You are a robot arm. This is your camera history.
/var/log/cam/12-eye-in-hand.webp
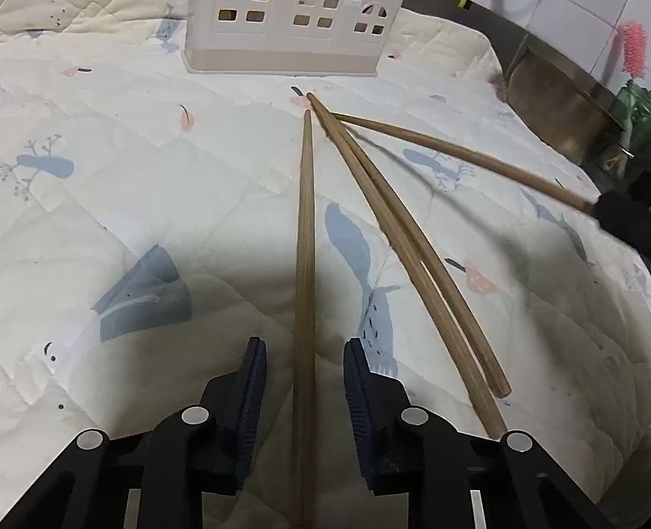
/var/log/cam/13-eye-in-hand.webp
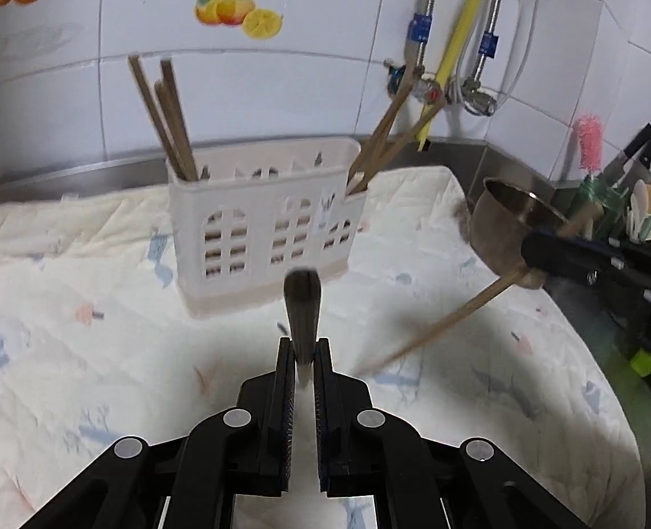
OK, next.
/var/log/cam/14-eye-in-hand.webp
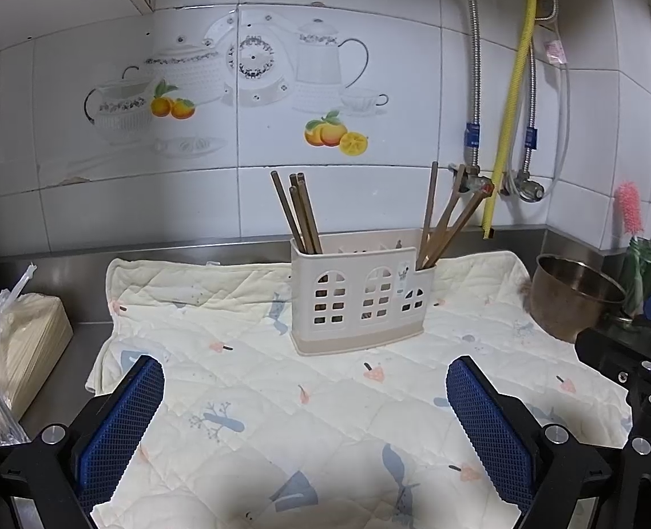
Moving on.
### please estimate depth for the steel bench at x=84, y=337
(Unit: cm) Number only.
44.9

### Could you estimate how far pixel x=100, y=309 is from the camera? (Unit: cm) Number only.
48.0

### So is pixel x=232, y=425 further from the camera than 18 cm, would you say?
yes

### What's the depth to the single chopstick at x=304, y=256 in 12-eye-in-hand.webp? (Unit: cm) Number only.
15.8

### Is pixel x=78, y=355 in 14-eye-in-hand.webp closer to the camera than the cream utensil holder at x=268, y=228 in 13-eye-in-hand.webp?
no

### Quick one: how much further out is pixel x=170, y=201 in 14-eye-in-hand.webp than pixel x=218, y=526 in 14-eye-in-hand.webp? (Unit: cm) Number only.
26.2

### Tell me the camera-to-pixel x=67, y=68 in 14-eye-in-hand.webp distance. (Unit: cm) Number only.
35.3

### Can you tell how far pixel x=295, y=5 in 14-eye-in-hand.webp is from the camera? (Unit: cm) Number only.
41.3

